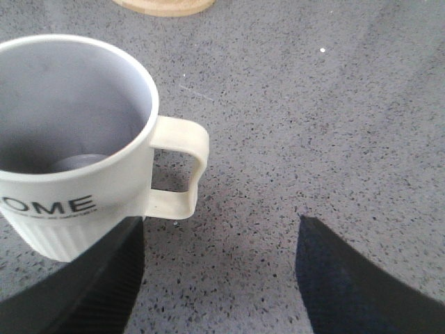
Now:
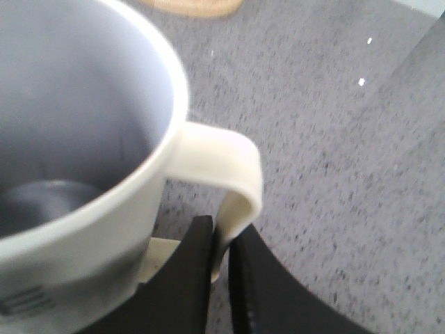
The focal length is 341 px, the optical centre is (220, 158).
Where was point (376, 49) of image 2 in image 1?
[337, 19]
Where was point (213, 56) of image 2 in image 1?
[197, 48]
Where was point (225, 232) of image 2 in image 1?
moved
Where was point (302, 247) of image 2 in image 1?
[271, 179]
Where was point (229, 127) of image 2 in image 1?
[213, 102]
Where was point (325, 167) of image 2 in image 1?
[290, 122]
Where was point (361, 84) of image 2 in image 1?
[322, 52]
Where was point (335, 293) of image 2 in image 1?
[296, 206]
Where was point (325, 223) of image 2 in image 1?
[289, 161]
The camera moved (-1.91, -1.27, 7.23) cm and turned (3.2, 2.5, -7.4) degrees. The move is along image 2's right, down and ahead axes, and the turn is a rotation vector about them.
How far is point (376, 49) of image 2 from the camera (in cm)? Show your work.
Match in image 1: (337, 19)
Lens distortion: small
Corrected for the turn = (337, 19) rotated by (-3.2, -2.5, 7.4) degrees = (334, 57)
Shift in x = 334 - 376 = -42 px
Pixels from centre = 334 - 220 = 114 px
Depth = (focal length * move right - pixels from centre * move ahead) / shift = (341 * (-1.91) - 114 * 7.23) / (-42) = (-651.31 - 824.22) / (-42) = -1475.53 / (-42) = 35.1 cm
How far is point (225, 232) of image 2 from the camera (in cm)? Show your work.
Match in image 1: it moved, so can't triangulate
Estimated depth ≈ 9.9 cm
